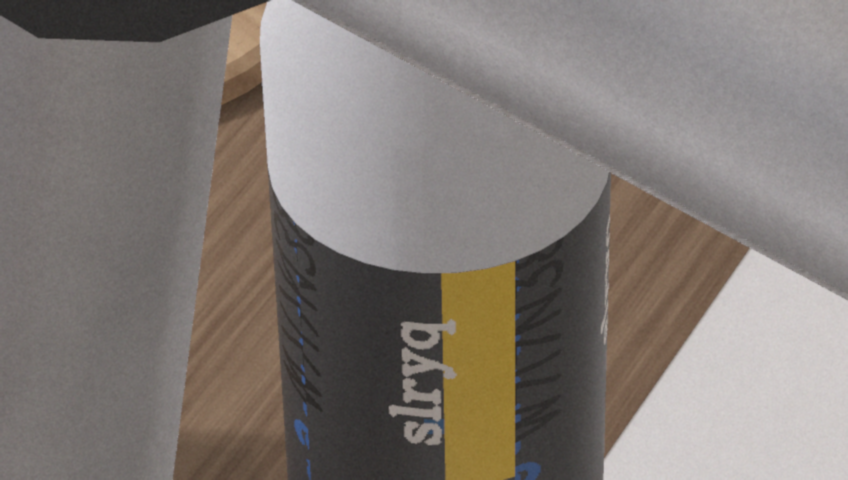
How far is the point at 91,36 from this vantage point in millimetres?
451

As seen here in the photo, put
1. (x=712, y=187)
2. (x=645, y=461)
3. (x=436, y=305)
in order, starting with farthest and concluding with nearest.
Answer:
(x=645, y=461)
(x=436, y=305)
(x=712, y=187)

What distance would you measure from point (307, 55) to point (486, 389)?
0.303ft

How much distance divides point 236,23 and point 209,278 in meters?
0.094

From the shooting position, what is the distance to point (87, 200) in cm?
48.7

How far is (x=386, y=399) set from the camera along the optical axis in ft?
2.595

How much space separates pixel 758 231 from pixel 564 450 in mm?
405

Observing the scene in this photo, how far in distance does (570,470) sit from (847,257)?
42.0 centimetres

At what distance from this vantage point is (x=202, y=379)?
0.950 metres

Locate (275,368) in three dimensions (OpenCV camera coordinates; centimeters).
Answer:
(-4.0, 3.4, 95.3)

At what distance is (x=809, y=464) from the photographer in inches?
36.40

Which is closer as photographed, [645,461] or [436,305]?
[436,305]

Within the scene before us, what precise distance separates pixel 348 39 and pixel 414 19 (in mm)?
312

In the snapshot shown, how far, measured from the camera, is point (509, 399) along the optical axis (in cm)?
79.2

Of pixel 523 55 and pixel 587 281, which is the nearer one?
pixel 523 55

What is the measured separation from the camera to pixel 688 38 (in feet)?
1.319

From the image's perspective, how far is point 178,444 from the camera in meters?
0.933

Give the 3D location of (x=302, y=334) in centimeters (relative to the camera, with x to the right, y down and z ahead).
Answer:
(-2.7, 2.1, 79.7)

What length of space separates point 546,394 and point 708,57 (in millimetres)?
400

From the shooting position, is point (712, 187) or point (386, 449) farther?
point (386, 449)

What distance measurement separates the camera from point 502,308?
77.2 centimetres

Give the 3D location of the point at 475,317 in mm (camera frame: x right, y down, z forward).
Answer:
(11, 17, 772)

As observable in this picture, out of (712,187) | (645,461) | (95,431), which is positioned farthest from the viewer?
(645,461)
